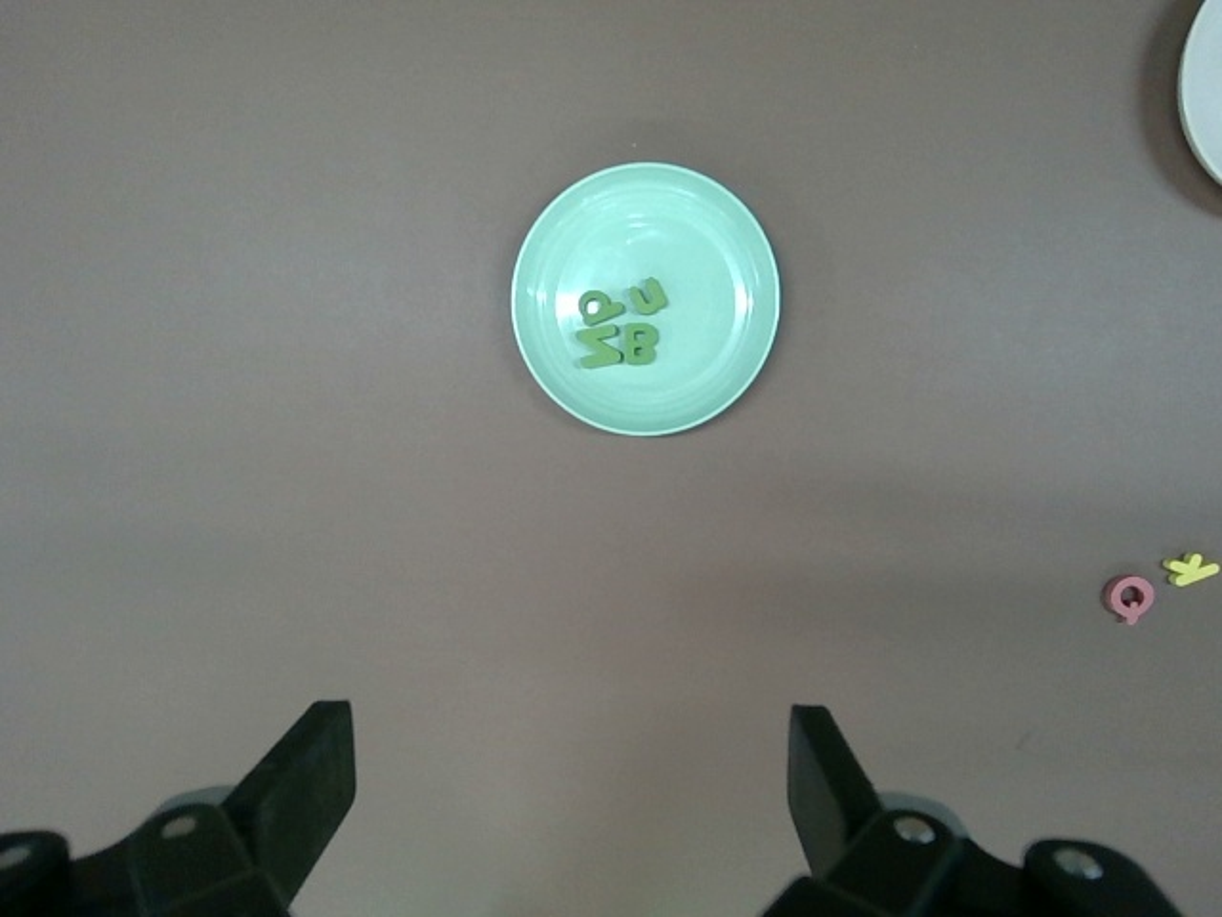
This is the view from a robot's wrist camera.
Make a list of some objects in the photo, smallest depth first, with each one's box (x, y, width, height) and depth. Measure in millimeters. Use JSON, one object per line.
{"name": "mint green plate", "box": [512, 162, 267, 274], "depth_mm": 568}
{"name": "green letter", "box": [630, 277, 38, 38], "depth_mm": 568}
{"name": "green letter", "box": [579, 290, 45, 37], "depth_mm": 570}
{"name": "green letter", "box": [624, 323, 35, 42], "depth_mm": 571}
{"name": "green letter", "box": [577, 325, 47, 44], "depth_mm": 571}
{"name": "pink letter", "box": [1104, 575, 51, 50], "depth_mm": 582}

